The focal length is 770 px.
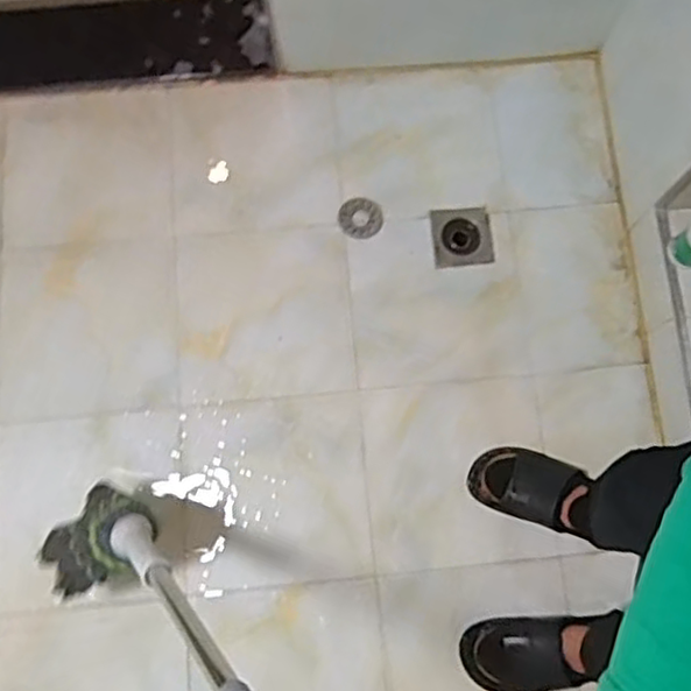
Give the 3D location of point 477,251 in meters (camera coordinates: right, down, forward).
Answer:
(0.234, -0.168, 1.336)

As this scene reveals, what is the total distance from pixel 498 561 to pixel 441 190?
639 mm

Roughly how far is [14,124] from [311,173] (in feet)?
1.764

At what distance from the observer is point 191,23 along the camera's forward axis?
1.414 meters

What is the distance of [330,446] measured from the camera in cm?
126.6

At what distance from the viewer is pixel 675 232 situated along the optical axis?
1.173 meters

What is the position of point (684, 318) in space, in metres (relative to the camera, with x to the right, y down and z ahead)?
(0.525, -0.042, 1.157)

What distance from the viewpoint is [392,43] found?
1.329 meters

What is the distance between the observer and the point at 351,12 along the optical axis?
49.43 inches

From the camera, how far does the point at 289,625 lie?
4.023 ft

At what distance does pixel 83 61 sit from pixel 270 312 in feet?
1.884

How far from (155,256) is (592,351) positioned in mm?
760

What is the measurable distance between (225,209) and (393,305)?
1.091 ft

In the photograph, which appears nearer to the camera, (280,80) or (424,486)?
(424,486)

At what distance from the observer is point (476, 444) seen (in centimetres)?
125.4

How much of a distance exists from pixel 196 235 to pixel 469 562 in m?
0.702

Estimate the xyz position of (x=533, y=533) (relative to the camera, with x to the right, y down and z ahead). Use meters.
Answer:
(0.298, 0.295, 1.209)

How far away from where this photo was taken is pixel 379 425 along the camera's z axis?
1268 millimetres

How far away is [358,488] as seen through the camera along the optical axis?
4.092 ft

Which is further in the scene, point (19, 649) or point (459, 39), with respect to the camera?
point (459, 39)
